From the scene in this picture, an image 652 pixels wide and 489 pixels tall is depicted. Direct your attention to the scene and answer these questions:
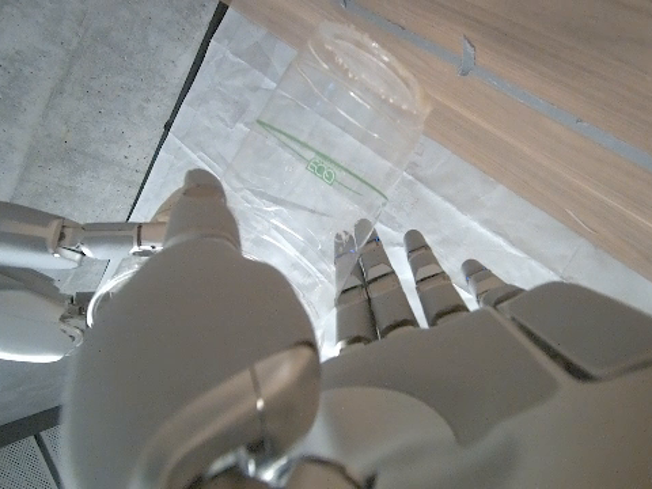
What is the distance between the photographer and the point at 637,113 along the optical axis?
18.5 cm

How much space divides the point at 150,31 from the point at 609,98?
935 mm

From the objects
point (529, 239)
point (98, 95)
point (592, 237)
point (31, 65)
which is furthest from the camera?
point (98, 95)

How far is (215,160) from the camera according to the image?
0.789 metres

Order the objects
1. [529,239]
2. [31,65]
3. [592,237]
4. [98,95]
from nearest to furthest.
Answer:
[592,237] → [529,239] → [31,65] → [98,95]

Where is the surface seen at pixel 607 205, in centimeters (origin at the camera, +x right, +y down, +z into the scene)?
(30.5, -3.8, 30.6)

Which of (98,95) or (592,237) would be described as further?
(98,95)

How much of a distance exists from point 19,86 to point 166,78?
293 mm

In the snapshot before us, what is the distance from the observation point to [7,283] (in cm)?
19.0

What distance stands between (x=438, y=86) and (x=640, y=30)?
0.733 ft

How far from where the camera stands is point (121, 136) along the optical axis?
88.5 centimetres

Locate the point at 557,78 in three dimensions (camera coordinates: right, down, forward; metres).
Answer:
(0.168, -0.111, 0.210)

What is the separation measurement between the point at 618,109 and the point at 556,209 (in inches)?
10.56

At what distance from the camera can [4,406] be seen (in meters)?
1.163

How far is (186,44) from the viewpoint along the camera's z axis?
84.6 centimetres

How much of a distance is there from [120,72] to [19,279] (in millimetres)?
793

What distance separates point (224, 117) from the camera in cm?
78.5

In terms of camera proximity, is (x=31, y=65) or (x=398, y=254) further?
(x=31, y=65)

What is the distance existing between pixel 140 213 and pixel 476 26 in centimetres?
93.9

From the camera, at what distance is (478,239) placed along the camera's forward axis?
0.498m

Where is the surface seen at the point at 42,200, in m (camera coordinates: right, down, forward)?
(-0.738, -0.105, 0.854)

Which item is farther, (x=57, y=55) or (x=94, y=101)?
(x=94, y=101)

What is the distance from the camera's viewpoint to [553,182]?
35.1cm
